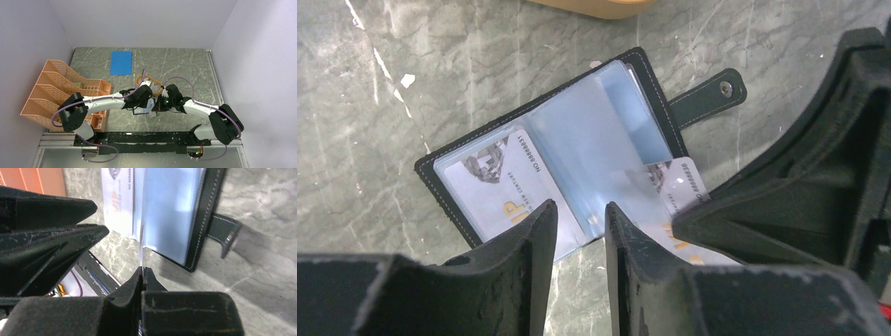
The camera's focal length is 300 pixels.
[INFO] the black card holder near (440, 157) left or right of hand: left
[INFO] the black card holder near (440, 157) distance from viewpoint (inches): 7
